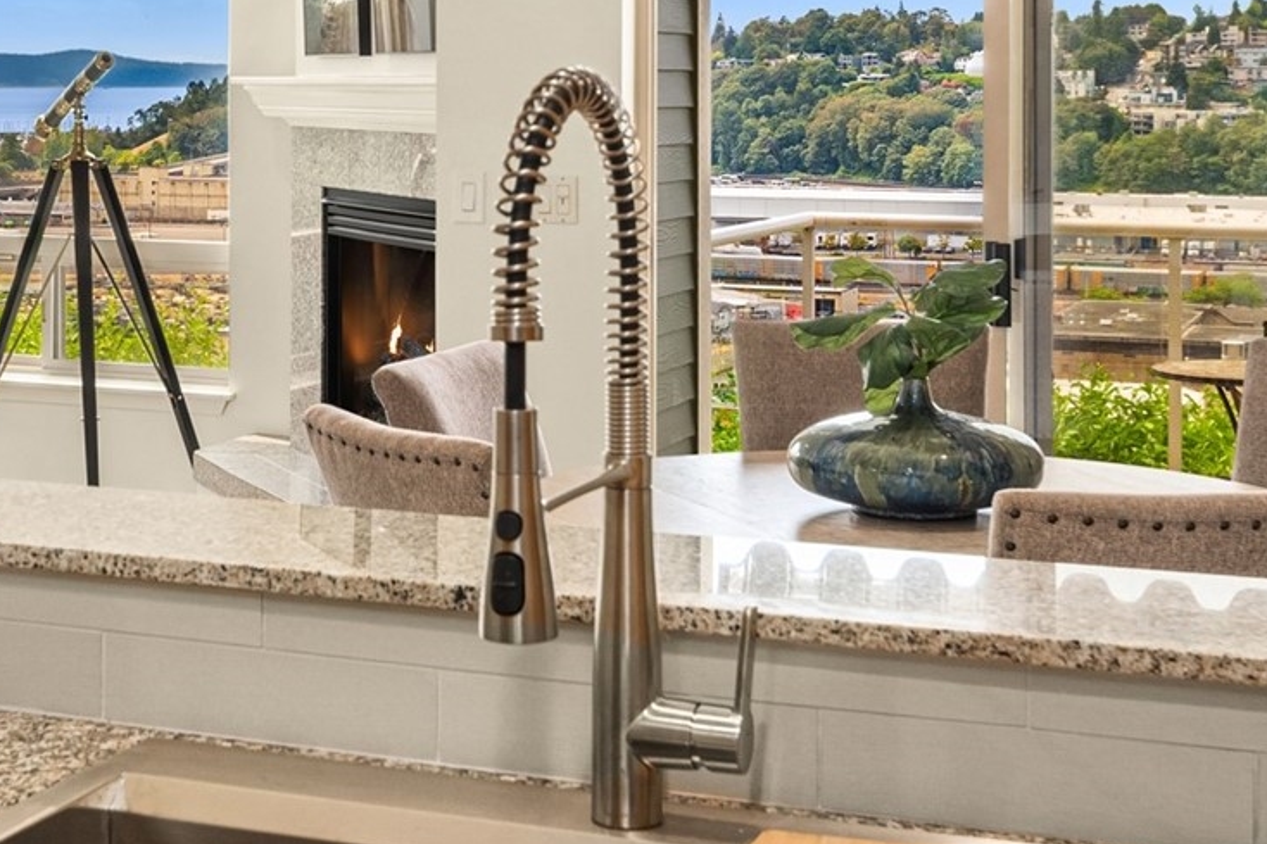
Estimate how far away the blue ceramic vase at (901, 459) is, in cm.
325.2
